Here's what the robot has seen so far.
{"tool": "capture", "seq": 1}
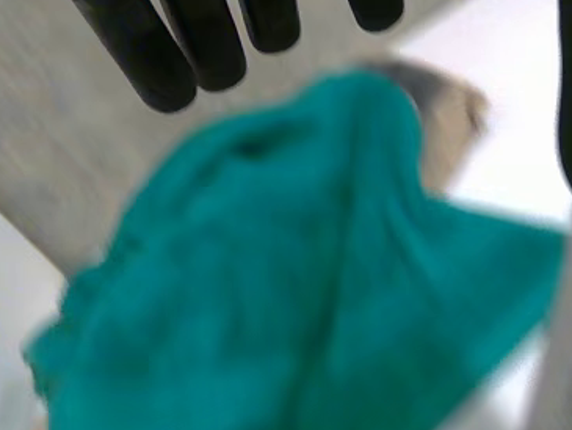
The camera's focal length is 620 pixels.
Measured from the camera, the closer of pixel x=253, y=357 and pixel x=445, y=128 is pixel x=253, y=357.
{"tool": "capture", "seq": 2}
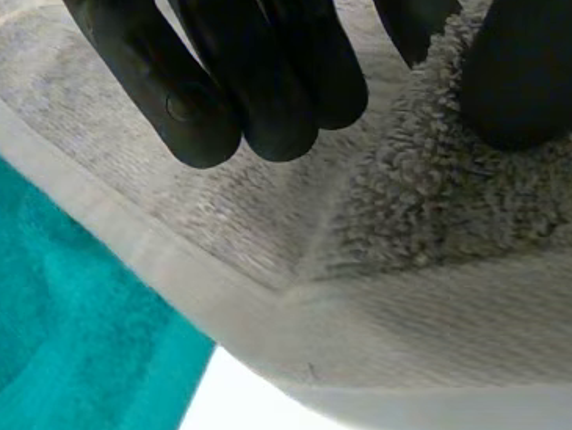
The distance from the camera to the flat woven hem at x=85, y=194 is 255 mm.
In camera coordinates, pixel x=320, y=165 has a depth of 192 mm.
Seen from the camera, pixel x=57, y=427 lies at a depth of 208 mm.
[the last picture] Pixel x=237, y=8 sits 120 mm from the camera.
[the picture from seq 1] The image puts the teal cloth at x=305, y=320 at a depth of 342 mm.
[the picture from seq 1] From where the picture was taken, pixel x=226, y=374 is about 322 mm away.
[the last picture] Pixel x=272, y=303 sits 180 mm from the camera.
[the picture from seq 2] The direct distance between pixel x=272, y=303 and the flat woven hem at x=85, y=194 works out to 112 mm.
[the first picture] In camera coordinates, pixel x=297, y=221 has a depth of 358 mm.
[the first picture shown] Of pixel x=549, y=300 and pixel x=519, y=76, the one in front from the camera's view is pixel x=549, y=300.
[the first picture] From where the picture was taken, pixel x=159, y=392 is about 317 mm away.
